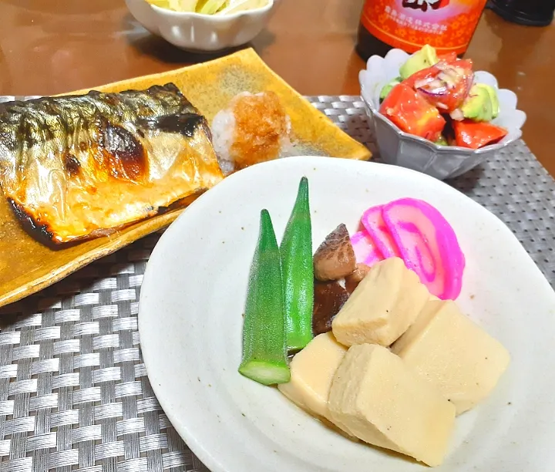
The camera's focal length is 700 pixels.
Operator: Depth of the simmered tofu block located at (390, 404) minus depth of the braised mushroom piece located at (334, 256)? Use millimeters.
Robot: About -55 millimetres
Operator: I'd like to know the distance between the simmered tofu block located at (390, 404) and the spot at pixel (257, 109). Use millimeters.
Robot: About 197 millimetres
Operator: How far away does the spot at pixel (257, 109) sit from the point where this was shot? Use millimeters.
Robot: About 395 millimetres
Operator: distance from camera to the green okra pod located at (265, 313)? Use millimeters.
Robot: About 299 millimetres
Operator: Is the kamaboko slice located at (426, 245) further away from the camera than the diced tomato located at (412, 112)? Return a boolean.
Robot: False
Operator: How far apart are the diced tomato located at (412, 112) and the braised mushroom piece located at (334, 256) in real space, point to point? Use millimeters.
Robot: About 108 millimetres
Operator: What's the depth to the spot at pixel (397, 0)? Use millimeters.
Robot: About 446 millimetres
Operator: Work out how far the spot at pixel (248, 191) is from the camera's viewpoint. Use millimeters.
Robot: About 322 millimetres
